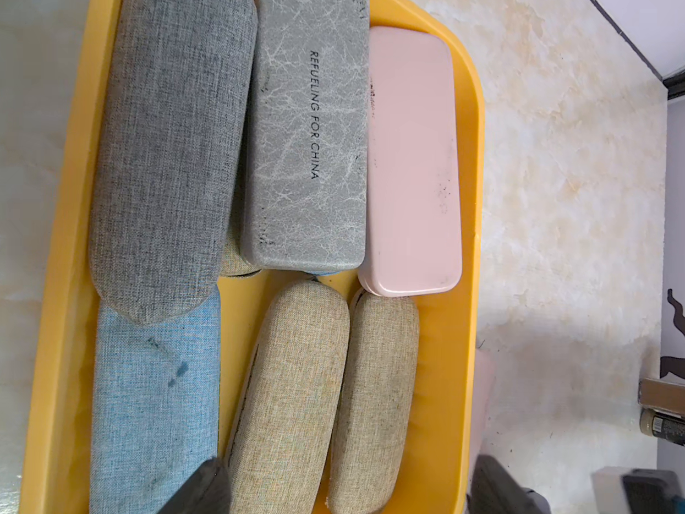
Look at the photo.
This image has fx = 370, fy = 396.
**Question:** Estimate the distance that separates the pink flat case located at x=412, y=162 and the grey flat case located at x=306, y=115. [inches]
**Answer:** It comes to 3.0 inches.

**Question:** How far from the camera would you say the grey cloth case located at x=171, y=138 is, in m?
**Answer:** Depth: 0.161 meters.

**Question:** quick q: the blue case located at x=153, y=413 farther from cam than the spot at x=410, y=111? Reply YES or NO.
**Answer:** NO

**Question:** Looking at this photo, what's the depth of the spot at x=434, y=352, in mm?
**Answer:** Close to 281 millimeters.

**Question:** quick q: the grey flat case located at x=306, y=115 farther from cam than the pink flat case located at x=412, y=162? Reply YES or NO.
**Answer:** NO

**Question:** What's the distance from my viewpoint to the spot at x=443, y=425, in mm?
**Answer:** Estimated at 266 millimeters.

